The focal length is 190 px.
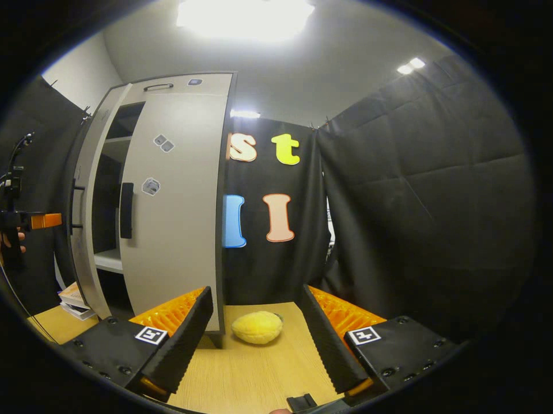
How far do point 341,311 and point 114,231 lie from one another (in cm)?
82.7

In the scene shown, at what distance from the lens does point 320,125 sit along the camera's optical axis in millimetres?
1278

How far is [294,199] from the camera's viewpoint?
3.481 feet

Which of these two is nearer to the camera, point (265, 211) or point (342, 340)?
point (342, 340)

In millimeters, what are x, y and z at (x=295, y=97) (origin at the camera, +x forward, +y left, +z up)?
(1265, -186, 1028)

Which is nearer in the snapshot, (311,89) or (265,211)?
(265,211)

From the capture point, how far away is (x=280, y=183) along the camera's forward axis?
3.411ft

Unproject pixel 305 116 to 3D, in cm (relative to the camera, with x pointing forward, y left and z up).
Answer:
(126.1, -24.3, 79.8)

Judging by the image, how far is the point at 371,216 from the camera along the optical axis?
2.503ft

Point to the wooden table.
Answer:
(245, 379)

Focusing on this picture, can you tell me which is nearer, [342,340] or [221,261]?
[342,340]

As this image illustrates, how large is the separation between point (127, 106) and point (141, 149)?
0.916 ft

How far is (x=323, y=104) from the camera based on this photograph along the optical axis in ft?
4.187

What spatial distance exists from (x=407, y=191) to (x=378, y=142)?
0.303 m

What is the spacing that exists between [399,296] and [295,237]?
68.1 cm

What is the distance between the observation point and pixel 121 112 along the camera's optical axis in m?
0.382

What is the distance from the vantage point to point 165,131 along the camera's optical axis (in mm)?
367

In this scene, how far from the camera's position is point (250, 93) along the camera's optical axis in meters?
1.210
